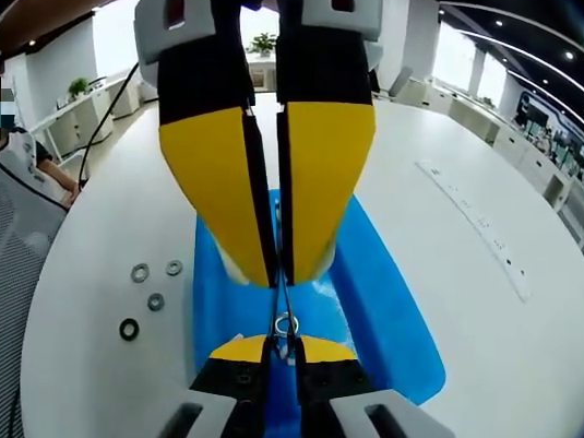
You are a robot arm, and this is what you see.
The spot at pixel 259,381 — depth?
0.064 m from the camera.
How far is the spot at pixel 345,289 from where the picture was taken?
The spot at pixel 345,289 sits about 0.173 m away.
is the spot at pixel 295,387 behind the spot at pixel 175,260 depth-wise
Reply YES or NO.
NO
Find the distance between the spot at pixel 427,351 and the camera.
Roughly 0.094 m from the viewpoint.
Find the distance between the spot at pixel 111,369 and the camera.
It's 0.104 m away.
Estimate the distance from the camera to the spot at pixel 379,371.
Looks like 0.124 m.
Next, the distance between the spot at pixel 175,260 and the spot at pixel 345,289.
About 0.148 m apart.
